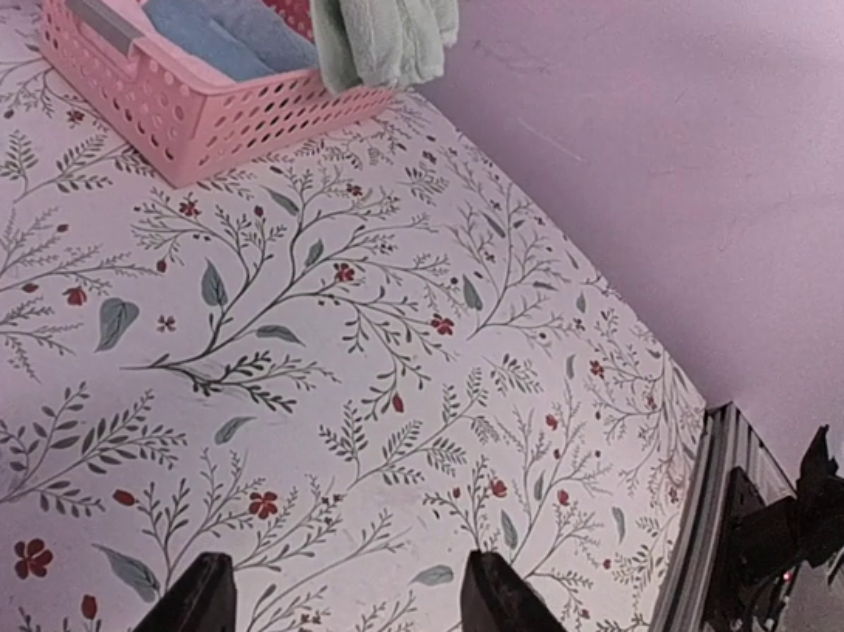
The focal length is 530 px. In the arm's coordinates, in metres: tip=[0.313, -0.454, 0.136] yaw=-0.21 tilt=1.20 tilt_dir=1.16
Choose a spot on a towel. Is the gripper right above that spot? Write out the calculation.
Towel: at (234, 6)
Where the gripper would land: (207, 626)
Offset right in the picture ~ -0.075 m (measured parallel to the ground, though from here the point appears right of the landing spot)
Offset up in the picture ~ 0.407 m
Picture right, in the arm's axes = (cos(yaw), sin(yaw)) = (cos(-0.21), sin(-0.21)) = (0.978, -0.208)
Picture up, in the arm's axes = (-sin(yaw), cos(yaw)) = (0.208, 0.978)
Move = offset right * picture right + offset up * picture up = -0.075 * (0.978, -0.208) + 0.407 * (0.208, 0.978) = (0.011, 0.414) m
Goal = tip + move = (0.313, -0.454) + (0.011, 0.414) = (0.324, -0.040) m
Distance to move = sqrt(0.011**2 + 0.414**2) = 0.414 m
Lined up (within 0.02 m)? 0.414 >= 0.02, so no
